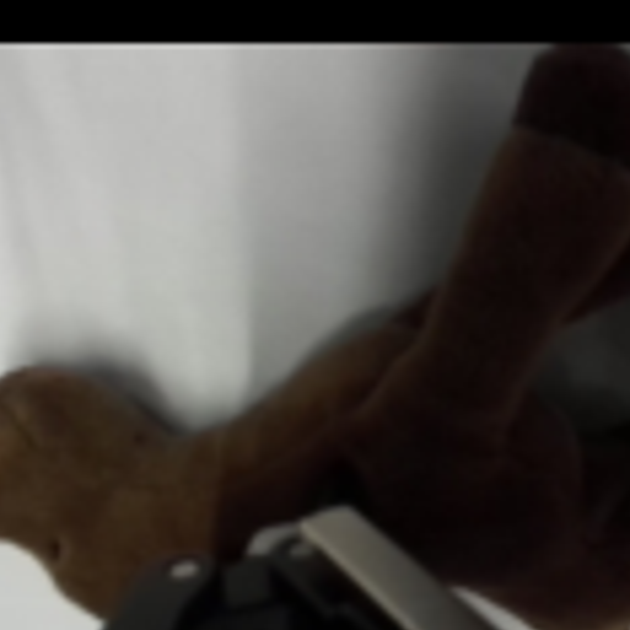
Work out how far the surface at <449, 433> is from the camera's viewpoint.
a. 236 mm
b. 62 mm
c. 121 mm
d. 32 mm
c.
How far is the surface at <465, 336> from me, looking through this camera?
a. 227 mm
b. 439 mm
c. 118 mm
d. 61 mm
c.
I'd like the distance from the camera to the surface at <325, 406>.
a. 71 mm
b. 141 mm
c. 100 mm
d. 198 mm
b.
Distance of the surface at <191, 207> from the lens?
a. 170 mm
b. 251 mm
a.
